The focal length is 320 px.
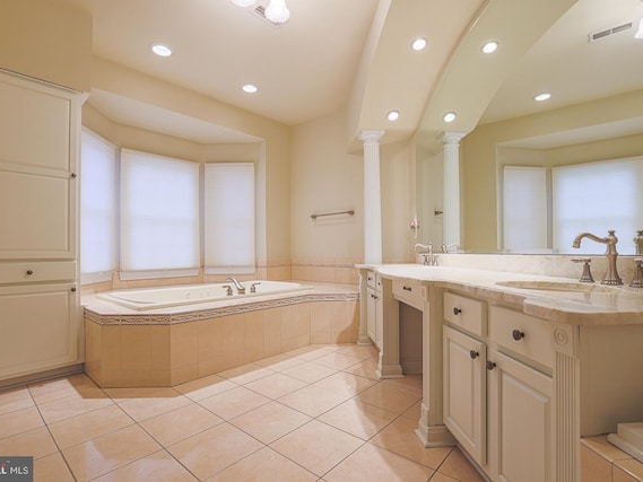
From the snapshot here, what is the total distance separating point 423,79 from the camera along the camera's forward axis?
8.54 feet

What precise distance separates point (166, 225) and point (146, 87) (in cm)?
147

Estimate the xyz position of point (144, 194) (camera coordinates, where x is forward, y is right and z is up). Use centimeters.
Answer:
(357, -199, 52)

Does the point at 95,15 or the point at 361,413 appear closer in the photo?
the point at 361,413

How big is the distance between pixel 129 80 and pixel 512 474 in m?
3.72

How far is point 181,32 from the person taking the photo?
2.50 metres

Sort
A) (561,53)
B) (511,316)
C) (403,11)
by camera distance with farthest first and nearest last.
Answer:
1. (403,11)
2. (561,53)
3. (511,316)

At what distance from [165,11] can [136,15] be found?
0.77 feet

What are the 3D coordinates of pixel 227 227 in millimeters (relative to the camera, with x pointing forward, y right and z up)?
(4055, -1193, 171)

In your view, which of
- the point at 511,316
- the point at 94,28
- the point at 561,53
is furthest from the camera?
the point at 94,28

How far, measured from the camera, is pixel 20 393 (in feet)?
6.69

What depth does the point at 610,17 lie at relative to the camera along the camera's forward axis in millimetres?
1312

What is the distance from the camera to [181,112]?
128 inches

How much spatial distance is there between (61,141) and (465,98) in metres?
2.90

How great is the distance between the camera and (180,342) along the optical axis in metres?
2.20

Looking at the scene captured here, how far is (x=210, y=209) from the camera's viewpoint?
4.04m

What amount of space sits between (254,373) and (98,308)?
122 cm

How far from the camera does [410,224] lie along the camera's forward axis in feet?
10.3

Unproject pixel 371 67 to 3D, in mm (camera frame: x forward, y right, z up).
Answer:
(2484, 381, 1341)

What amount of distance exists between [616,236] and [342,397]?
63.6 inches

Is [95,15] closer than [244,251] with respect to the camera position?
Yes

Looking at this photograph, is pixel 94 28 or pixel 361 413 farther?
pixel 94 28

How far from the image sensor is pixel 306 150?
13.7 feet
